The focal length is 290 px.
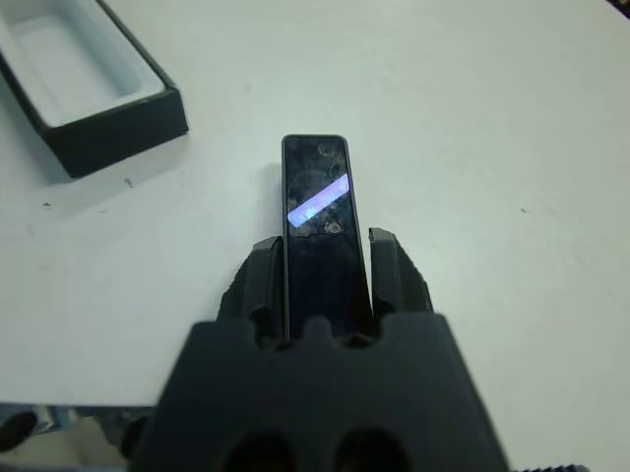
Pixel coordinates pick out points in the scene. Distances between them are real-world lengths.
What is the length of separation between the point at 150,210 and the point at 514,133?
0.749 ft

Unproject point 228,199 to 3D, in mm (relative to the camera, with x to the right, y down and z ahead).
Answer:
(-48, -27, 145)

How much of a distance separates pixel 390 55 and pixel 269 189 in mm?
147

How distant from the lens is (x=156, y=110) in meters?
0.136

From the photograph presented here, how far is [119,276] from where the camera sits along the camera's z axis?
0.406 feet

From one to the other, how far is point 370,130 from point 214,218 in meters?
0.108

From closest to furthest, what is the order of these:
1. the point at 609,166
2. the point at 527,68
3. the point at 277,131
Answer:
1. the point at 277,131
2. the point at 609,166
3. the point at 527,68

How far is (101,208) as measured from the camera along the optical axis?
13.4 cm

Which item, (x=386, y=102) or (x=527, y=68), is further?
(x=527, y=68)

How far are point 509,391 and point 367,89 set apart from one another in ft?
0.622

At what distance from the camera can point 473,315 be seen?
142 millimetres

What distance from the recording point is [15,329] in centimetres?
11.1

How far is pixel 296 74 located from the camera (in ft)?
0.619

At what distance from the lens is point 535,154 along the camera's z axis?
0.633 feet

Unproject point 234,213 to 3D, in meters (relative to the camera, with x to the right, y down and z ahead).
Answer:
(-0.044, -0.019, 0.142)

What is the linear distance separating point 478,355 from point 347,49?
8.34 inches

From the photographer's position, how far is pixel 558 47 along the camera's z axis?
0.256 m

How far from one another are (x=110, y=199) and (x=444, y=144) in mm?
187

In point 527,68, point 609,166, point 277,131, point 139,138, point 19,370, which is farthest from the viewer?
point 527,68

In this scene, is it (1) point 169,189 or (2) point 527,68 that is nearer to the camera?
(1) point 169,189

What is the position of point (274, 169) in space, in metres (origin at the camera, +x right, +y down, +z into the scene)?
(-0.027, -0.045, 0.157)

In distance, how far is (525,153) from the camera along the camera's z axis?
0.629ft
